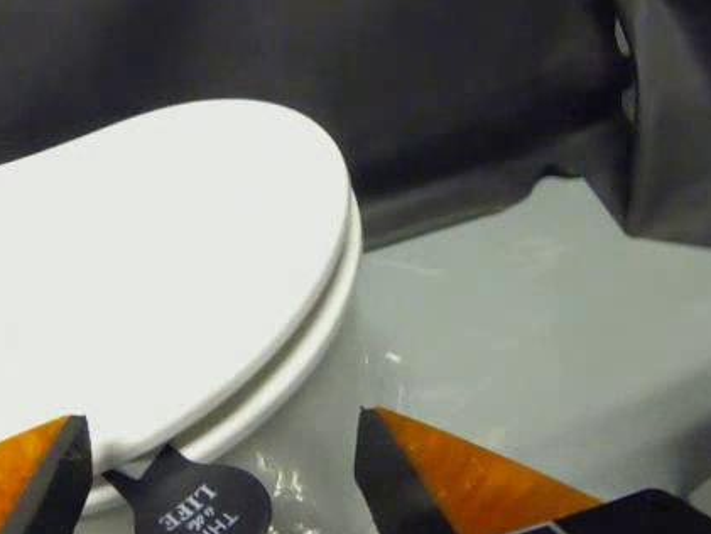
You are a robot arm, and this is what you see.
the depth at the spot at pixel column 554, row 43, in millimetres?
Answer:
Close to 781mm.
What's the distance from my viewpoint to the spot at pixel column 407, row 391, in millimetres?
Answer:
I'd estimate 695mm.
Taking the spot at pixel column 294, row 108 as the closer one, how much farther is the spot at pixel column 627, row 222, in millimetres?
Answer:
by 125mm
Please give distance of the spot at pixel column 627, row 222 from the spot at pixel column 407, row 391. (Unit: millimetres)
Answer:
roughly 490mm
